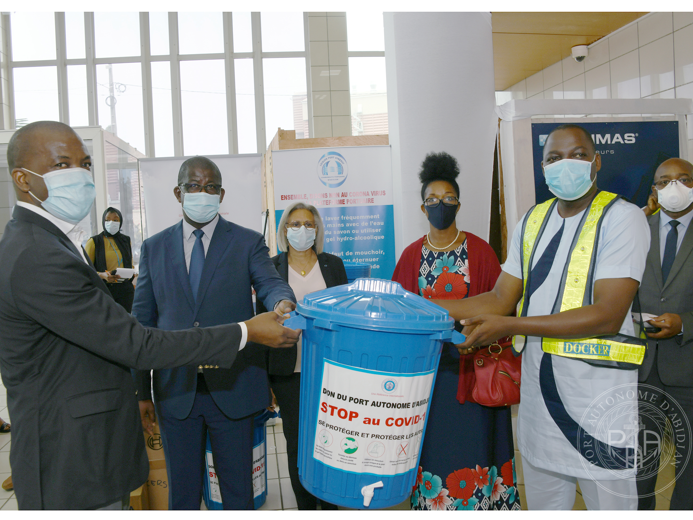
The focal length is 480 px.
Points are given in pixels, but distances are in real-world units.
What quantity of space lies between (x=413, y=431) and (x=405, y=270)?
1.13 meters

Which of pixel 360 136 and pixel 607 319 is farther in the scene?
pixel 360 136

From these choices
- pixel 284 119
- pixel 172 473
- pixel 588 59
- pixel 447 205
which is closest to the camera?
pixel 172 473

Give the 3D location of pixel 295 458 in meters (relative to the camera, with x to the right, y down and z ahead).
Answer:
(-0.25, 0.96, 2.33)

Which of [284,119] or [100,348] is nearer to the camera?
[100,348]

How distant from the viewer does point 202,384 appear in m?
1.83

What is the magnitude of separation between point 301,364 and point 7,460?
2.87 metres

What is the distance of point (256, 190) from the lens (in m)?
4.55

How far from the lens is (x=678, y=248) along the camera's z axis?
2.36 m

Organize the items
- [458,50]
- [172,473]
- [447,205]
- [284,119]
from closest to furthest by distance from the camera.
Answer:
[172,473] < [447,205] < [458,50] < [284,119]

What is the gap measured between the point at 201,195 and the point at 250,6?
2.80 ft

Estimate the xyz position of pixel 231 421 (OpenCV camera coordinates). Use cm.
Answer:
(-44, 62, 183)

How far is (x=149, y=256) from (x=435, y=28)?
8.06 ft

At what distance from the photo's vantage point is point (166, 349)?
1373mm

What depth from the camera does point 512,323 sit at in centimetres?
152

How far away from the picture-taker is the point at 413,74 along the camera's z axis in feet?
10.7

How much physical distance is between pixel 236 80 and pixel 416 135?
644 centimetres

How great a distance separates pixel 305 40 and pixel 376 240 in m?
6.47

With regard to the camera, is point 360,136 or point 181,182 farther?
point 360,136

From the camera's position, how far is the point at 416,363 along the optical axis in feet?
4.22

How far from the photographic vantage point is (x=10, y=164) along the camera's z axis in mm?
1341

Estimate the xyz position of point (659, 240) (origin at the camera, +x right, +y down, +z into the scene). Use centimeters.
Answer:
(159, -10, 245)

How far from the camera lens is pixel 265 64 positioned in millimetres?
8723
